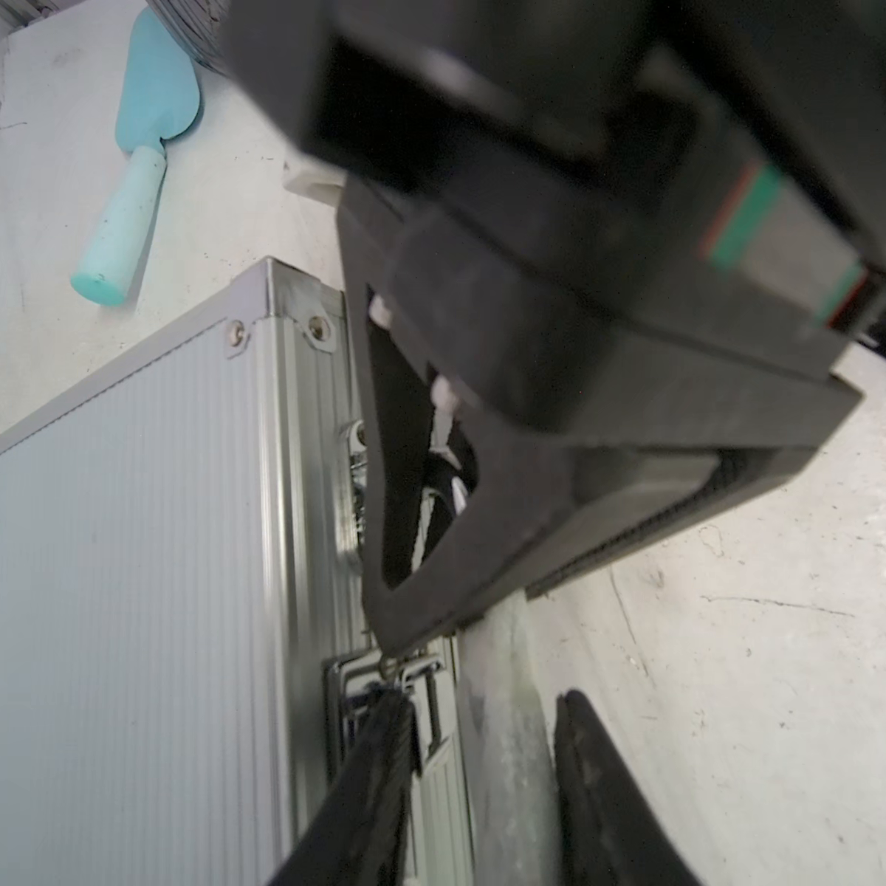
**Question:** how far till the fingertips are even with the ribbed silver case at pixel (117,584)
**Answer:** ~4.4cm

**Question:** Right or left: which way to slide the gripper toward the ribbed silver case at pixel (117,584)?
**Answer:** left

